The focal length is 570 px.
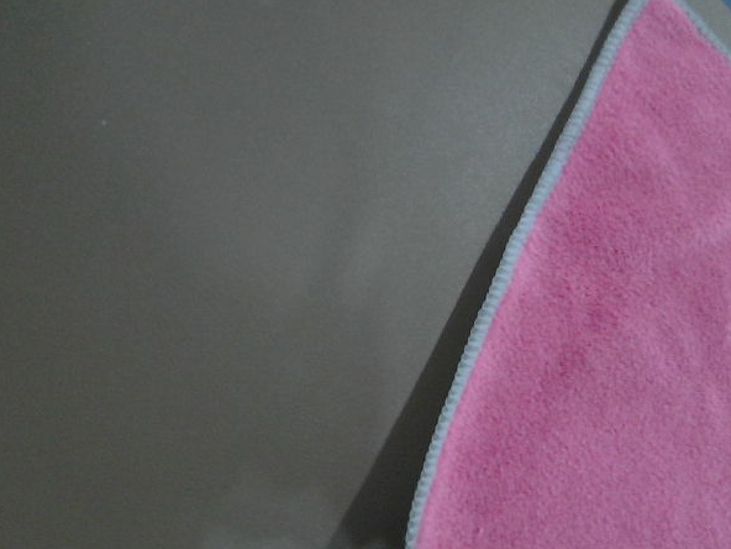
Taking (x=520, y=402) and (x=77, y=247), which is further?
(x=520, y=402)

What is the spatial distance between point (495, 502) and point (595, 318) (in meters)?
0.07

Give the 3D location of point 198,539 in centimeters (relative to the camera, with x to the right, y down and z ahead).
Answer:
(-4.6, 7.2, 15.6)

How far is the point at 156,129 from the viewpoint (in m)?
0.16

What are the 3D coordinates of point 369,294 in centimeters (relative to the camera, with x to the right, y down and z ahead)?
(0.1, 0.6, 17.6)

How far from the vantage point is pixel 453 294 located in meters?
0.19

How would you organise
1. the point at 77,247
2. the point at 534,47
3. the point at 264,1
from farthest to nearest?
1. the point at 534,47
2. the point at 264,1
3. the point at 77,247

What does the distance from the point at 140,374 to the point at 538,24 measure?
175 millimetres

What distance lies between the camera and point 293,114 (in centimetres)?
17.1

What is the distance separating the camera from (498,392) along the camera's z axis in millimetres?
185

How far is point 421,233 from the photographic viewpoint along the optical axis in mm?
184

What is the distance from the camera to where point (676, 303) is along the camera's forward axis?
21.3 cm

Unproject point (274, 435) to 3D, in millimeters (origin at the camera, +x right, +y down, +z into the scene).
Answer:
(-26, 46, 165)

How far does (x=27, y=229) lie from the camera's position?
0.14 metres

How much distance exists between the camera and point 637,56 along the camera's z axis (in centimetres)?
21.6

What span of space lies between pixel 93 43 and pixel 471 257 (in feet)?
0.41

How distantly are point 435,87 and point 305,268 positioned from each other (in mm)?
74

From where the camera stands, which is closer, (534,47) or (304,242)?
(304,242)

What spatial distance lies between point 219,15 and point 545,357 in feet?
0.48

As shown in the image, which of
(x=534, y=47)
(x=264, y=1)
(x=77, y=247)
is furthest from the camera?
(x=534, y=47)

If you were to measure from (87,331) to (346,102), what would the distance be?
99mm

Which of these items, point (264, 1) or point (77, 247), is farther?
point (264, 1)

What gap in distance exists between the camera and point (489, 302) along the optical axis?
0.616 feet
